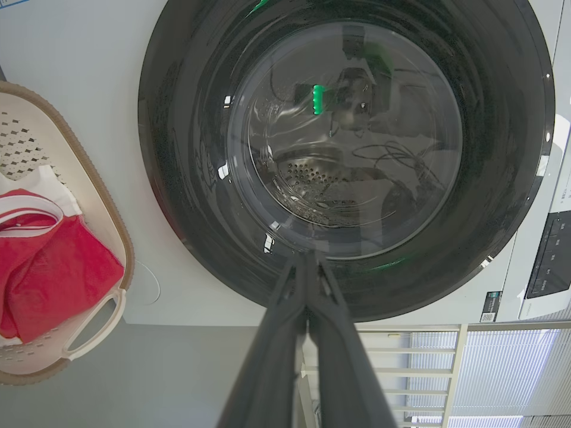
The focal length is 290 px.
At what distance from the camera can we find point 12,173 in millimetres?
368

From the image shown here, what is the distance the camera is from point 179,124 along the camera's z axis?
1.087 feet

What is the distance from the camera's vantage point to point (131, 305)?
54.1 cm

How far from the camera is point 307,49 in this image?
1.016 ft

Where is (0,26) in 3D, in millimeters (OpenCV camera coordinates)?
(-348, -229, 355)

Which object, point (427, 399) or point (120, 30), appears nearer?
point (120, 30)

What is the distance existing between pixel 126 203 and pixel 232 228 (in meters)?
0.168

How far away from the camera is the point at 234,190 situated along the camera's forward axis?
382 mm

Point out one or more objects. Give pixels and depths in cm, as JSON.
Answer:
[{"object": "cream basket", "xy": [107, 196], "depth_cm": 40.9}, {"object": "clothes", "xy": [47, 268], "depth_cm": 33.5}]

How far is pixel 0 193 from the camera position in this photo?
358 mm

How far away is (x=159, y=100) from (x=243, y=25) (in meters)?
0.120

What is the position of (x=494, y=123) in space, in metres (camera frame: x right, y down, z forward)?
(0.218, -0.094, 0.277)

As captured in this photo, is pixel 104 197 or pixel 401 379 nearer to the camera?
pixel 104 197

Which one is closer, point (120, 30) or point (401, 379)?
point (120, 30)

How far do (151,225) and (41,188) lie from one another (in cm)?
13.4

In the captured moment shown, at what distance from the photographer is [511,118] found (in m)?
0.266

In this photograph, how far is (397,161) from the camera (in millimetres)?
344

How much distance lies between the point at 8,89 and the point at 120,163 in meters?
0.136
